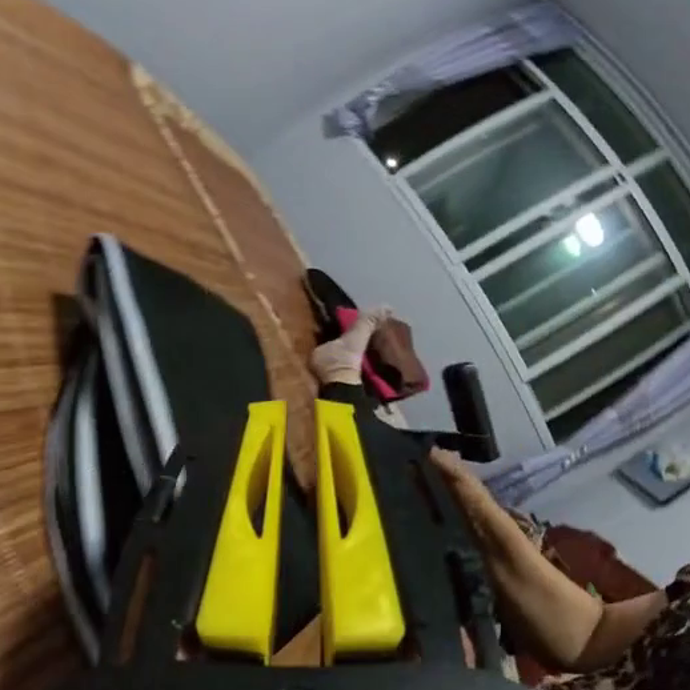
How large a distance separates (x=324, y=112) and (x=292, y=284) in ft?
7.464

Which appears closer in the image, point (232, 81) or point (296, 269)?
point (296, 269)

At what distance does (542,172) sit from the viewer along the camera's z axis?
8.514ft

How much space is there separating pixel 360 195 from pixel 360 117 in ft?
2.268

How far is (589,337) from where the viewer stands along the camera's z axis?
2466 mm

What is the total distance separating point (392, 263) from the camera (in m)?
2.667

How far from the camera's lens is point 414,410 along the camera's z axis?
2.523m

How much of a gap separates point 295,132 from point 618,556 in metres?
3.567

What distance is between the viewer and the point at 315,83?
2.541m

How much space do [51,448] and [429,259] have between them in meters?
2.639

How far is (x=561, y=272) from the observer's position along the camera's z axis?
2568 mm

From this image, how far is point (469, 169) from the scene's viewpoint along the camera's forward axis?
8.936 feet

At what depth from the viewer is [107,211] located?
503 mm

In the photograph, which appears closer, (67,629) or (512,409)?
(67,629)

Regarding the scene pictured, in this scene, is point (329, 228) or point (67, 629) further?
point (329, 228)

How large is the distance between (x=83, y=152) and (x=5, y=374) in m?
0.502

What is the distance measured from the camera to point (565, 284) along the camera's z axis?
256.4cm

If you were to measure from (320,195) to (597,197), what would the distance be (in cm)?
211.7

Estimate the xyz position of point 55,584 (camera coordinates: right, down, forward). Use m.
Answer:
(-0.200, 0.159, 0.172)

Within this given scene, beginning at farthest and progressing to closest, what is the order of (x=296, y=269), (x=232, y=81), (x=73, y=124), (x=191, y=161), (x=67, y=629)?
1. (x=232, y=81)
2. (x=296, y=269)
3. (x=191, y=161)
4. (x=73, y=124)
5. (x=67, y=629)

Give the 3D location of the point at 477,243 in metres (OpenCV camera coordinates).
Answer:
(0.965, -0.756, 2.657)

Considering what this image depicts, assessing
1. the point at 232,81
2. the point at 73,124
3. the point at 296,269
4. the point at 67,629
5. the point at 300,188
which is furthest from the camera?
the point at 300,188

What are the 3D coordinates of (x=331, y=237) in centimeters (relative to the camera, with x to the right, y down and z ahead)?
(-9.1, -79.3, 274.7)
